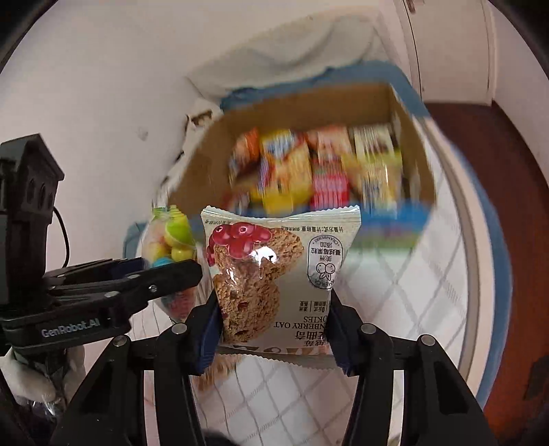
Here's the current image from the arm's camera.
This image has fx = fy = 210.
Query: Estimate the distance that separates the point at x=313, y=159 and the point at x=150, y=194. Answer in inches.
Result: About 45.5 inches
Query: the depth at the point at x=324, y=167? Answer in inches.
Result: About 11.9 inches
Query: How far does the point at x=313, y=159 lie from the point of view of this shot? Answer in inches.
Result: About 12.6 inches
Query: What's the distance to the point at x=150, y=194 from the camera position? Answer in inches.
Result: About 44.5 inches
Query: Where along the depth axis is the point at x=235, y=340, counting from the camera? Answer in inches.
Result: About 3.7 inches
